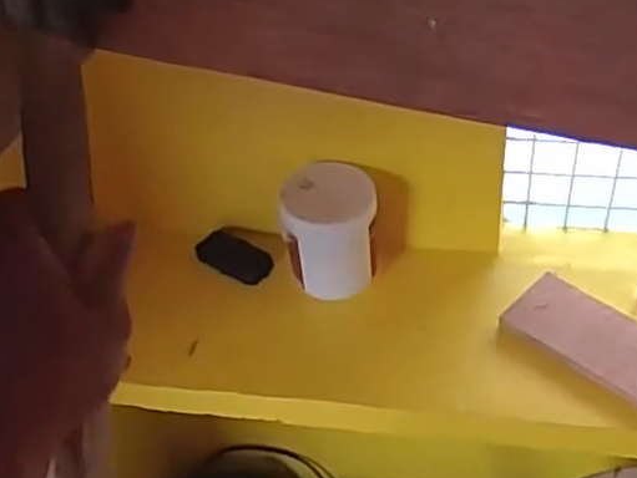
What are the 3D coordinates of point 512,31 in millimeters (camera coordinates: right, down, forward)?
(105, -113, 398)

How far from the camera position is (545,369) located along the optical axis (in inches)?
34.20

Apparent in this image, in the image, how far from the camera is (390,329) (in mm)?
969

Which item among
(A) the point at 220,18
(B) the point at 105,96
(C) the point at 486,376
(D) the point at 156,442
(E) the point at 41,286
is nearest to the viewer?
(E) the point at 41,286

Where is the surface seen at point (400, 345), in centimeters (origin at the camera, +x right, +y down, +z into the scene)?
(10.5, 13.5, 95.3)

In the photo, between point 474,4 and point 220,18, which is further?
point 220,18

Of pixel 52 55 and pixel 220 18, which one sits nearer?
pixel 52 55

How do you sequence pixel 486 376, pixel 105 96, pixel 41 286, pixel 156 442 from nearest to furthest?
pixel 41 286
pixel 486 376
pixel 105 96
pixel 156 442

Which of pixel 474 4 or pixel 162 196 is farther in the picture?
pixel 162 196

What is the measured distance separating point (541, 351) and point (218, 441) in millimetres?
825

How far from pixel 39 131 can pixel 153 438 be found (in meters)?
1.196

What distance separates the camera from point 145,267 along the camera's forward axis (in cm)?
104.2

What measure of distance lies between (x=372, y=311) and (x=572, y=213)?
0.330m

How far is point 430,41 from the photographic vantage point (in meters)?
0.424

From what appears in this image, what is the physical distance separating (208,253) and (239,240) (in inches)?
1.79

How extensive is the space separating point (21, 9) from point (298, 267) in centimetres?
62.6

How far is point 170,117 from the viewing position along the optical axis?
3.433 feet

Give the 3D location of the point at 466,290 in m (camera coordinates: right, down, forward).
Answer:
(0.195, 0.068, 0.978)

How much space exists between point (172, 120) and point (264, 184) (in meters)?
0.154

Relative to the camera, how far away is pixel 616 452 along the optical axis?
2.554ft

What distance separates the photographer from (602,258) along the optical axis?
103.3cm

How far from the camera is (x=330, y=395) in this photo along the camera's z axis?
93.5 cm

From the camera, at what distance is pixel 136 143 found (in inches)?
41.11
